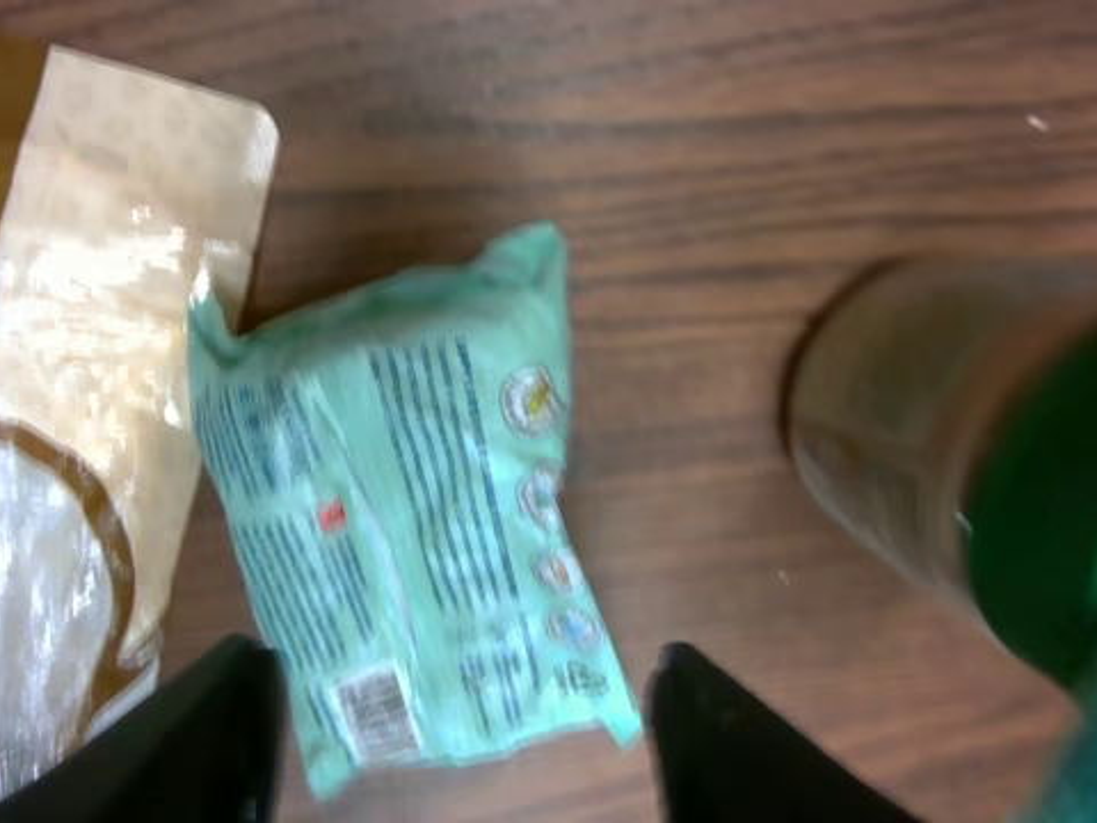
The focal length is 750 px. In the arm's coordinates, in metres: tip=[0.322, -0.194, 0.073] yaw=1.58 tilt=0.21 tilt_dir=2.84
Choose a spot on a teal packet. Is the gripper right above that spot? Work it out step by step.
Teal packet: at (382, 408)
Going straight down, the gripper lands at: (439, 521)
Offset right in the image ≈ -0.011 m
Offset up in the image ≈ 0.024 m
Image right, in the arm's axes = (cos(yaw), sin(yaw)) = (cos(1.58), sin(1.58)) = (-0.009, 1.000)
Image up, in the arm's axes = (-sin(yaw), cos(yaw)) = (-1.000, -0.009)
Move = offset right × image right + offset up × image up = -0.011 × (-0.009, 1.000) + 0.024 × (-1.000, -0.009) = (-0.024, -0.011) m
New position = tip + move = (0.322, -0.194) + (-0.024, -0.011) = (0.298, -0.205) m
Distance to move = √((-0.024)² + (-0.011)²) = 0.026 m
Lined up (within 0.02 m)? 0.026 ≥ 0.02, so no
